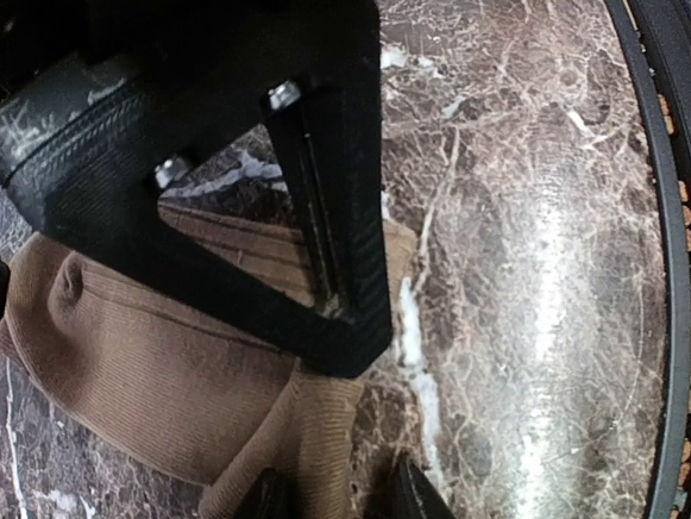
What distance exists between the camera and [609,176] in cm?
10.9

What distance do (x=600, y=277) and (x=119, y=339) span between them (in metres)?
0.149

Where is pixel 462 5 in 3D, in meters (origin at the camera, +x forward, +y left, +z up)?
(0.137, -0.047, 0.101)

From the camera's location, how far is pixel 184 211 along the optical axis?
13.0 cm

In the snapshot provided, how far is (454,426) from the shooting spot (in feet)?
0.325

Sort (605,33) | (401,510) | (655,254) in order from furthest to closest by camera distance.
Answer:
(605,33) > (655,254) > (401,510)

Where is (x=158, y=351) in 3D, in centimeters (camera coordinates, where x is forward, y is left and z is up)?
(11.4, 5.7, -2.8)

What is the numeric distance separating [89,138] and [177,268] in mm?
24

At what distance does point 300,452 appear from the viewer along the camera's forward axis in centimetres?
9.3

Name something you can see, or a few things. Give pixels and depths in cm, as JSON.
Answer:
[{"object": "counter", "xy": [520, 277], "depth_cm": 10.6}]

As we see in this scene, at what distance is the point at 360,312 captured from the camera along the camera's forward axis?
89 millimetres

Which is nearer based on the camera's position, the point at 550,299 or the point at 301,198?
the point at 301,198

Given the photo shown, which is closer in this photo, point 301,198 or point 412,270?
point 301,198

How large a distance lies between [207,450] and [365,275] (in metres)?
0.070

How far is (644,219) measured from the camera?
10.3 cm

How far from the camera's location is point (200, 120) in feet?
0.170

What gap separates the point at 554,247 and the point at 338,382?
7.1cm

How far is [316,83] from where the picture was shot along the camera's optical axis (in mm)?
62
